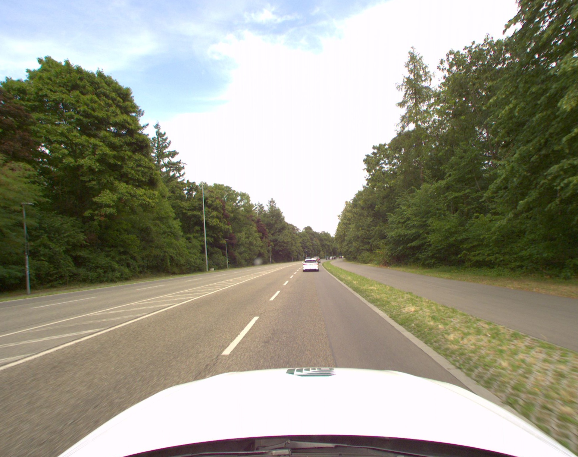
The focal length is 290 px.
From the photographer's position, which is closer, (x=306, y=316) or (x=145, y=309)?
(x=306, y=316)

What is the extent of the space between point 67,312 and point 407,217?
25140 millimetres

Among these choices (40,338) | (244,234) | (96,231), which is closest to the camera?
(40,338)

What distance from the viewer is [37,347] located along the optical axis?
5.50 m

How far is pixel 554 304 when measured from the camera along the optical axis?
7.12m

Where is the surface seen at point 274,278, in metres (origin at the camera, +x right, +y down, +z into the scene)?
(-1.07, 3.81, 22.39)

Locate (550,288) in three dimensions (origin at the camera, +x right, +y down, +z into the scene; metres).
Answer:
(8.96, 1.99, 9.32)

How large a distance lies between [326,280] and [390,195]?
31.9m

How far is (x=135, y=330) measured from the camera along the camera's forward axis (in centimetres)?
663

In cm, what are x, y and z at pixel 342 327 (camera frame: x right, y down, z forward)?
(116, 209, 600)

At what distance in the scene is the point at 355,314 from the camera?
7.49 m

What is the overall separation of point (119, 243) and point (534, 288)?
30767 mm

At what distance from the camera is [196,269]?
4188 centimetres

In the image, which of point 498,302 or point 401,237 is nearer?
point 498,302

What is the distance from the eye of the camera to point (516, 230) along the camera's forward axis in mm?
15091

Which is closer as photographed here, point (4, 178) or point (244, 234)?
point (4, 178)

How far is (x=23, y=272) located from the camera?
1848 centimetres

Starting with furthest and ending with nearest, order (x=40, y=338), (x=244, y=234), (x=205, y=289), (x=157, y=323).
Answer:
(x=244, y=234) → (x=205, y=289) → (x=157, y=323) → (x=40, y=338)

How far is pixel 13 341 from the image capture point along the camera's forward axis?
240 inches

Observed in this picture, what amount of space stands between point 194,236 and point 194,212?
4.15 metres

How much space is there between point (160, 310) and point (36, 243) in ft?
56.0

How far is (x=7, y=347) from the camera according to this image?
5.63 m

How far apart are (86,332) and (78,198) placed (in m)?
25.6
